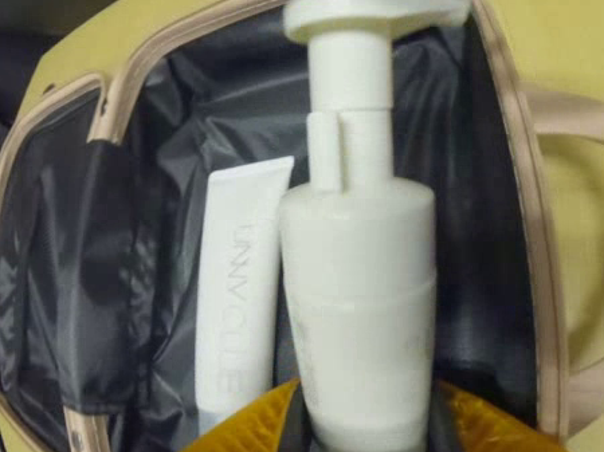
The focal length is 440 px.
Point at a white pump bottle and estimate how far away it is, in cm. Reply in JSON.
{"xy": [357, 295], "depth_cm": 10.1}
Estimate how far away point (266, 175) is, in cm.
23.3
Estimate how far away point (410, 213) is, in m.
0.101
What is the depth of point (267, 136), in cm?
24.2
